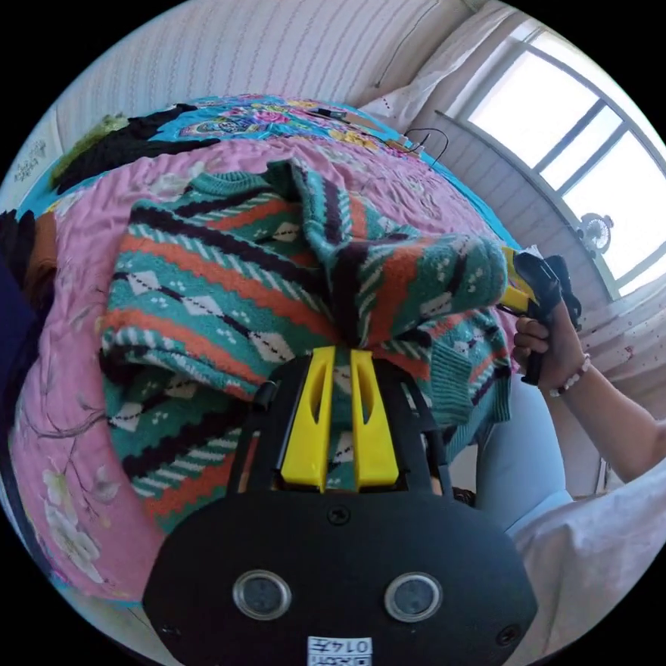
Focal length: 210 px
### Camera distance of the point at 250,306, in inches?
Close to 8.2 inches.

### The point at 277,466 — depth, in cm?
Estimated at 6.1 centimeters.

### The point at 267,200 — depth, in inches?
Roughly 11.1 inches from the viewpoint.

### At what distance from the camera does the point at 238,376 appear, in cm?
I'd estimate 16.0 centimeters.

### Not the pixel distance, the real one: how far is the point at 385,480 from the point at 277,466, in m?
Roughly 0.036 meters in a straight line.

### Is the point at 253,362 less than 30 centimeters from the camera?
yes

